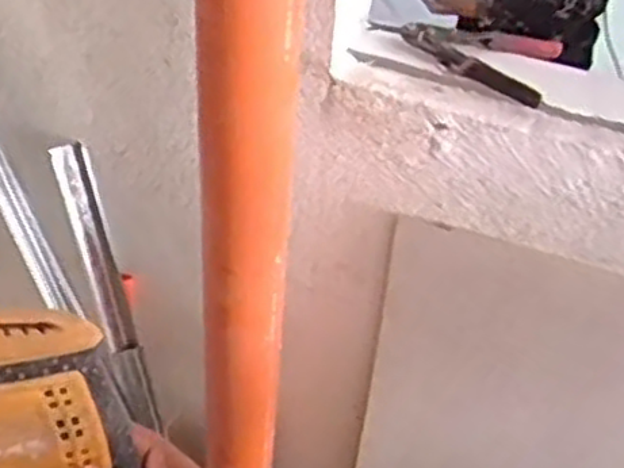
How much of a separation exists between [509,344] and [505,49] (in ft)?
1.224

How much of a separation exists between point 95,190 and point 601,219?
0.743 meters

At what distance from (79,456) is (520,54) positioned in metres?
0.846

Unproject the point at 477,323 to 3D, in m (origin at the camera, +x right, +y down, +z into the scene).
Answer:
(0.214, 0.117, 1.142)

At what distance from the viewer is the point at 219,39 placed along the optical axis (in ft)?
2.925

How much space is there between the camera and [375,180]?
1.123 m

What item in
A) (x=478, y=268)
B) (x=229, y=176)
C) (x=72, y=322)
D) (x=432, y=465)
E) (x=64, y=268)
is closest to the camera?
(x=72, y=322)

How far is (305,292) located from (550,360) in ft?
1.177

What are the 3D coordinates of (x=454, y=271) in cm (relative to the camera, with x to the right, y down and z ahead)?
(18.1, 4.8, 112.5)

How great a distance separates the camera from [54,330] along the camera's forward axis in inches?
14.54

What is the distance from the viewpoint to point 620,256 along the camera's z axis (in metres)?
1.038

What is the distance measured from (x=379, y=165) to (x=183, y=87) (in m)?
0.272

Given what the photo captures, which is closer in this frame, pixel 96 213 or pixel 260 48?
pixel 260 48

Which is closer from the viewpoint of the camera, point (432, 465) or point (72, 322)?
point (72, 322)

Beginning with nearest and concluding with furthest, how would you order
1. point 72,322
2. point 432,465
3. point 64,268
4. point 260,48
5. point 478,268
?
point 72,322
point 260,48
point 478,268
point 432,465
point 64,268

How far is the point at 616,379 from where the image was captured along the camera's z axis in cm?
110.5

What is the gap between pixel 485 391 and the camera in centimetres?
118.7

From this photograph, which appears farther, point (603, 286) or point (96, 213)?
point (96, 213)

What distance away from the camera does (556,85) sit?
3.453 ft

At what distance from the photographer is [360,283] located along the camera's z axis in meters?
1.246

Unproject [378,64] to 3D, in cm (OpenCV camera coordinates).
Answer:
(8.2, -20.9, 108.4)

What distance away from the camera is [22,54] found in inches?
48.97

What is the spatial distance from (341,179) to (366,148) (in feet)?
0.228
